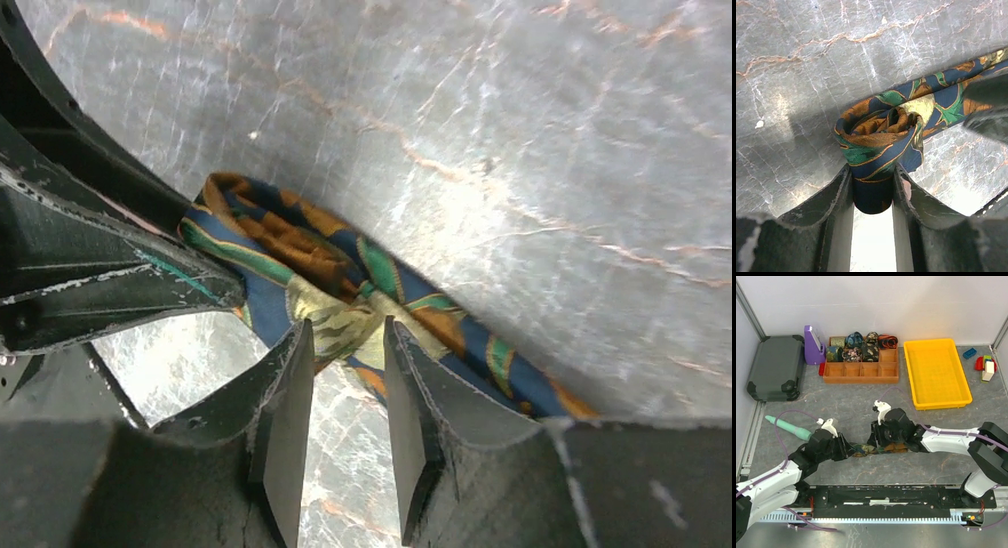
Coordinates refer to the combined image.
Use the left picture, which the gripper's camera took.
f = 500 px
Prompt: For the flat strip at pixel (x=465, y=348), what's the left/right correction for the gripper? A rough figure will do. Write numbers in words.
Response: Right four centimetres

Prompt: Does the TCP fall short of the flat strip at pixel (x=465, y=348) after 2 centimetres along its heading?
Response: No

